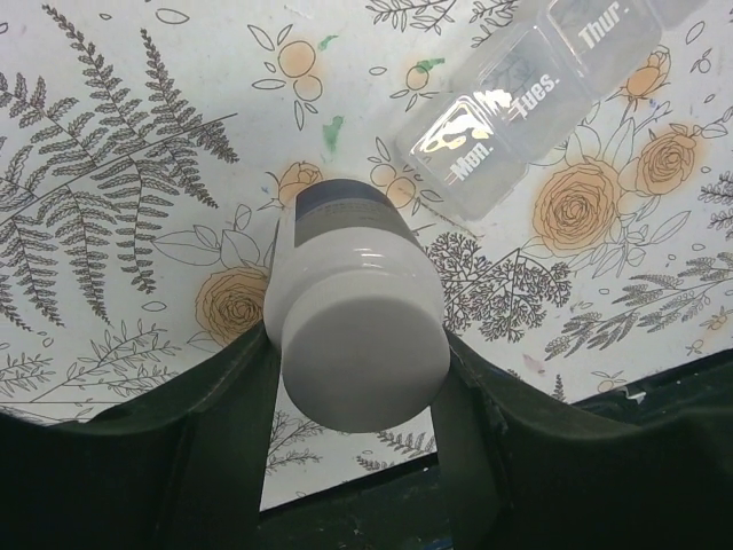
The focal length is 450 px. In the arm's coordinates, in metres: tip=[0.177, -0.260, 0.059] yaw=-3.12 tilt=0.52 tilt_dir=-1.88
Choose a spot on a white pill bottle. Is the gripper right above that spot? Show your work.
White pill bottle: at (357, 331)
Spot straight below the gripper: (353, 333)
Error right in the image ≈ -0.006 m
Error up in the image ≈ 0.024 m
Image right, in the arm's axes = (cos(yaw), sin(yaw)) = (cos(-3.12), sin(-3.12)) = (-1.000, -0.022)
Image up, in the arm's axes = (-sin(yaw), cos(yaw)) = (0.022, -1.000)
Move = error right × image right + error up × image up = -0.006 × (-1.000, -0.022) + 0.024 × (0.022, -1.000) = (0.007, -0.024) m
Target = tip + move = (0.177, -0.260) + (0.007, -0.024) = (0.184, -0.284) m
Distance to move = √(0.007² + (-0.024)²) = 0.025 m
Lined up (within 0.02 m)? 0.025 ≥ 0.02, so no
